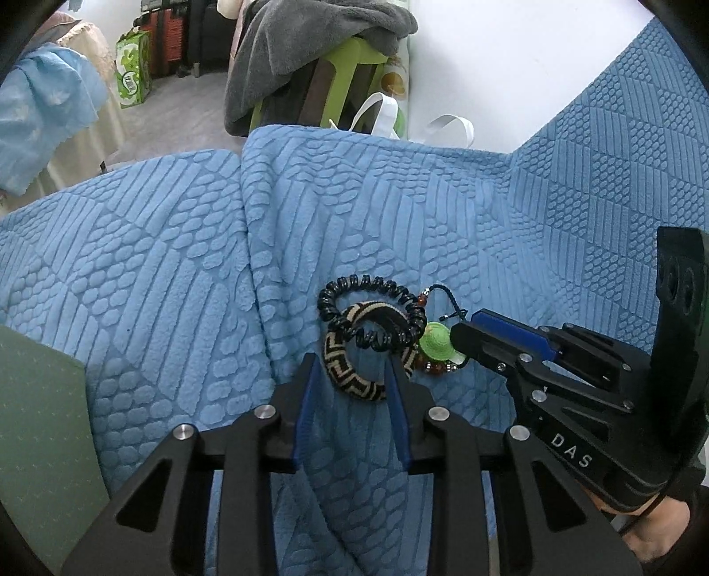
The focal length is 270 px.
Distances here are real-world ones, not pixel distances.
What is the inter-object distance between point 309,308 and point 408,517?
0.410 feet

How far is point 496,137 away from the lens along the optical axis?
42.5cm

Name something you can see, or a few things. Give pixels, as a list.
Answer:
- woven patterned bangle (355, 386)

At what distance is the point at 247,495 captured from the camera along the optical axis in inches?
1.78

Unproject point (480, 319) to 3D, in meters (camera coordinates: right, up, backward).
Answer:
(0.080, -0.017, -0.155)

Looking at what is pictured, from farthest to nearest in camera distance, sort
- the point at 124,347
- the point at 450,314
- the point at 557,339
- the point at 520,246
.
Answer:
1. the point at 520,246
2. the point at 450,314
3. the point at 557,339
4. the point at 124,347

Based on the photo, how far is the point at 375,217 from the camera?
0.603 ft

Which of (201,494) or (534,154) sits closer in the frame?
(201,494)

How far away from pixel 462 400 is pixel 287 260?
13.2 cm

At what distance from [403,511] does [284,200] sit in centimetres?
19.1

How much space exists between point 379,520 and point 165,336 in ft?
0.459

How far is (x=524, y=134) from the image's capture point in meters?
0.366

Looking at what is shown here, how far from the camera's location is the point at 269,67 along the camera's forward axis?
42.3 cm

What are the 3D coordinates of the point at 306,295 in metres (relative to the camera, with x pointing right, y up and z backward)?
(-0.023, -0.001, -0.136)

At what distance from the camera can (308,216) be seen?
0.520 ft

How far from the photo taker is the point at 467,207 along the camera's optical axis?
240 mm

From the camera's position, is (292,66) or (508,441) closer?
(508,441)

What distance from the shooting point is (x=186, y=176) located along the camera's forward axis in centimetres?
15.0
